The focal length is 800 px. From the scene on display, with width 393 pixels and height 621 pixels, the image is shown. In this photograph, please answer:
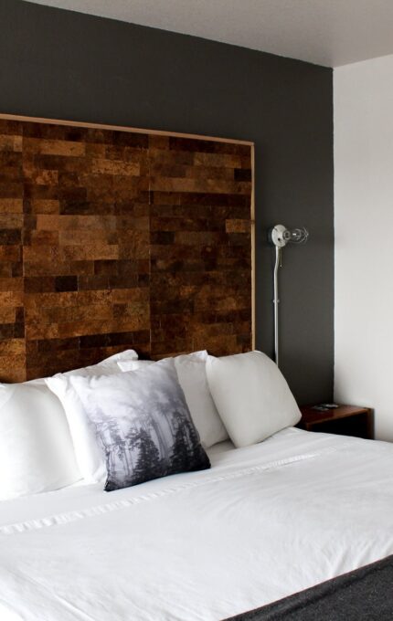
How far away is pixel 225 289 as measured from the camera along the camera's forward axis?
13.6 feet

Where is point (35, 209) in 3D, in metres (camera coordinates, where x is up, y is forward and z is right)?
(0.43, 3.40, -0.69)

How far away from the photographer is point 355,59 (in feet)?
14.7

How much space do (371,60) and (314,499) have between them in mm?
2731

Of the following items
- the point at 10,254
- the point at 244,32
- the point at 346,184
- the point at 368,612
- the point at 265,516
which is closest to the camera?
the point at 368,612

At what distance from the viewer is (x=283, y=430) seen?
3.78 m

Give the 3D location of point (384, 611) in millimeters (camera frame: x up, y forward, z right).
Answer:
(-699, 1847, 436)

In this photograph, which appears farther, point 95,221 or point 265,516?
point 95,221

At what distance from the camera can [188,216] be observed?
13.0ft

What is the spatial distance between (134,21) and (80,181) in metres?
0.83

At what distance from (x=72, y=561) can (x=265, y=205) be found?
2.59m

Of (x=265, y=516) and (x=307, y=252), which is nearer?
(x=265, y=516)

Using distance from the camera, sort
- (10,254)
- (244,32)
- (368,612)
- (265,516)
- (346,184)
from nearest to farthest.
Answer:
(368,612)
(265,516)
(10,254)
(244,32)
(346,184)

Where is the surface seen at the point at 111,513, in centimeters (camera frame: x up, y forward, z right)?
(-68, 267, -28)

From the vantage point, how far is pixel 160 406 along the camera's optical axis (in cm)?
306

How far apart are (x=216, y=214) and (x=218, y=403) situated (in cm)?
102

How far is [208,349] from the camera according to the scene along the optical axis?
409 cm

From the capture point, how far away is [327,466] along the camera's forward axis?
3.21m

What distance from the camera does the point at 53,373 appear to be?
350 cm

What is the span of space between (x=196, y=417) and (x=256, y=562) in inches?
52.1

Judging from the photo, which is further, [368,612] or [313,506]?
[313,506]

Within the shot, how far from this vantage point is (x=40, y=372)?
11.3 ft

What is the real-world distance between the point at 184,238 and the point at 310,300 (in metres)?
1.06
